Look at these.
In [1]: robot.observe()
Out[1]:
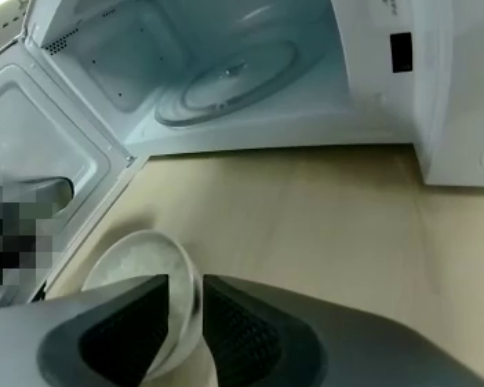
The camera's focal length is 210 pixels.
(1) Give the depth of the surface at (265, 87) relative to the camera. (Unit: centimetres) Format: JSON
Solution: {"result_cm": 20.3}
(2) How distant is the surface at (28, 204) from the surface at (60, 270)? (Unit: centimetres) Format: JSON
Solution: {"result_cm": 18.8}
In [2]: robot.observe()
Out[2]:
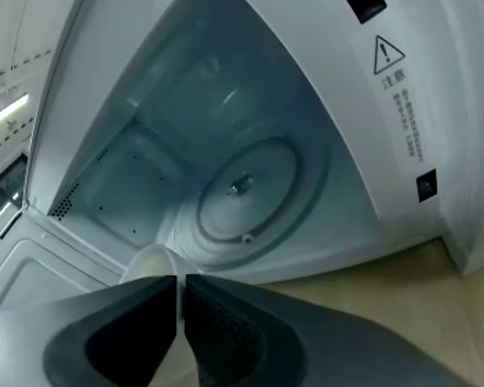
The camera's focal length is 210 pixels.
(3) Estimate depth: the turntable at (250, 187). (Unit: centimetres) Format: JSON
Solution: {"result_cm": 28.6}
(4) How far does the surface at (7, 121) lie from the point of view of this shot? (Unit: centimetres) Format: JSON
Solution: {"result_cm": 200.0}
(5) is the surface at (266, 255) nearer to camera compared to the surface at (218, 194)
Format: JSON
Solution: {"result": true}
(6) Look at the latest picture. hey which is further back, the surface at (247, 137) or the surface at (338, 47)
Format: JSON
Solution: {"result": "surface at (247, 137)"}
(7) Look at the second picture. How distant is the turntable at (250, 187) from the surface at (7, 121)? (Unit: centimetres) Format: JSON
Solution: {"result_cm": 444.8}
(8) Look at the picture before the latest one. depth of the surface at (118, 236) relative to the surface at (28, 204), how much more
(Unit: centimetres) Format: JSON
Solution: {"result_cm": 12.4}
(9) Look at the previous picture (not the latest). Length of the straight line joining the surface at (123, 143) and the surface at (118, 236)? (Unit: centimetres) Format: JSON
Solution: {"result_cm": 14.1}
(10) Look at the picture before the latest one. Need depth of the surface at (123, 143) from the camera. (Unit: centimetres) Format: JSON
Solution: {"result_cm": 27.1}
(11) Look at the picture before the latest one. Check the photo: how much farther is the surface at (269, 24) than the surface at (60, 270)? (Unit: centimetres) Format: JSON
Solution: {"result_cm": 8.5}
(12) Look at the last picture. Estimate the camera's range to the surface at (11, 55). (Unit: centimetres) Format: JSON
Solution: {"result_cm": 123.4}
